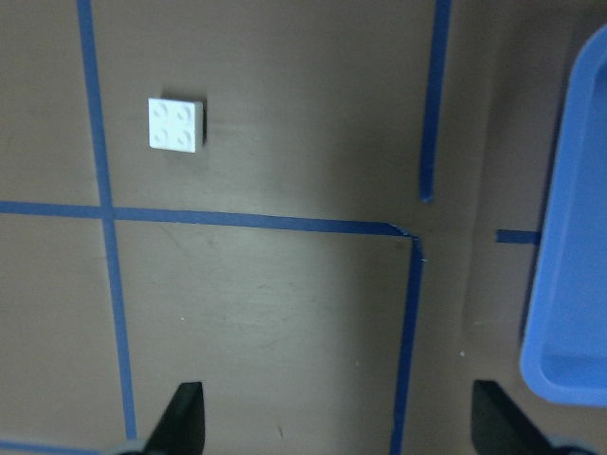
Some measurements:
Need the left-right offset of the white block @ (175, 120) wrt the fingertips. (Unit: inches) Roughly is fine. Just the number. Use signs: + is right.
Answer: -4
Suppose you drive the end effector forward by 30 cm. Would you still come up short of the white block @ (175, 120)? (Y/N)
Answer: N
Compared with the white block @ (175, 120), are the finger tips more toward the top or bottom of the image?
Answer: bottom
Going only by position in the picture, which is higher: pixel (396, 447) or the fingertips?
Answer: the fingertips
